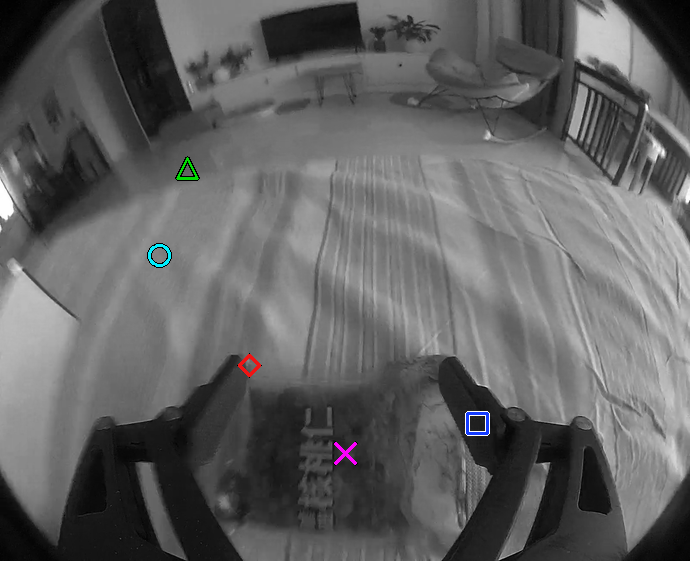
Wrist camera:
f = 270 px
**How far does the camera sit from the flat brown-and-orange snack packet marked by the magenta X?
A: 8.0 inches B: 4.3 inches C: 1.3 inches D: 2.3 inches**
B

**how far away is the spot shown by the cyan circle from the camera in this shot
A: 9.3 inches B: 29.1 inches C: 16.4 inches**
A

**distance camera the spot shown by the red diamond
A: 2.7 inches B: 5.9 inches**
B

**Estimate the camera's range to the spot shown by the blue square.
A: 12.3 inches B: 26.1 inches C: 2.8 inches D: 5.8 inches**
C

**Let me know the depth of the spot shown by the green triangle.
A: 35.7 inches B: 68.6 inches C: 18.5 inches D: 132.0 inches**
B

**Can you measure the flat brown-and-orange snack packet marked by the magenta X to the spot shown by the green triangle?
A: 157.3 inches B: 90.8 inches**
B

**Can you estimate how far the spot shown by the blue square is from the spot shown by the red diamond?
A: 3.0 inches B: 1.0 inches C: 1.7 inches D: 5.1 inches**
D

